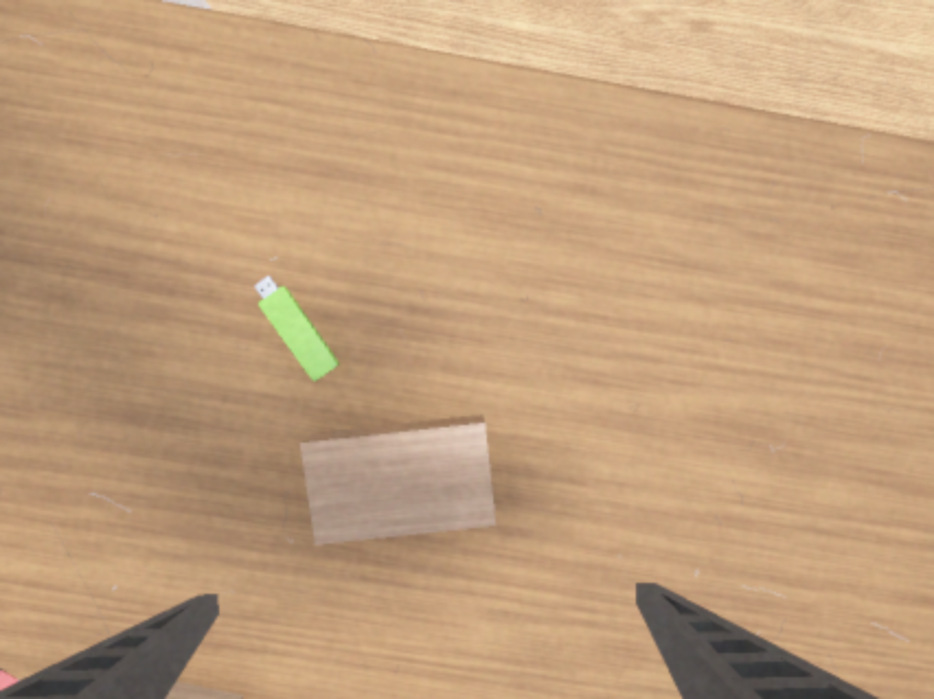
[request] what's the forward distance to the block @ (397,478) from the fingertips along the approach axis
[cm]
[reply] 12.2 centimetres in the pointing direction.
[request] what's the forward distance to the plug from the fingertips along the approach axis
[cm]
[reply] 14.1 centimetres in the pointing direction.
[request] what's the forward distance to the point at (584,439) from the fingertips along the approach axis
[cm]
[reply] 14.6 centimetres in the pointing direction.
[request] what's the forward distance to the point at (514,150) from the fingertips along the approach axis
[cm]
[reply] 14.6 centimetres in the pointing direction.
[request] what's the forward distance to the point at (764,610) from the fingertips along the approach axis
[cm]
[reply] 14.6 centimetres in the pointing direction.
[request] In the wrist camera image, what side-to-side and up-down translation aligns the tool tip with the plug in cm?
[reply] Roughly 6.2 centimetres left and 6.0 centimetres up.
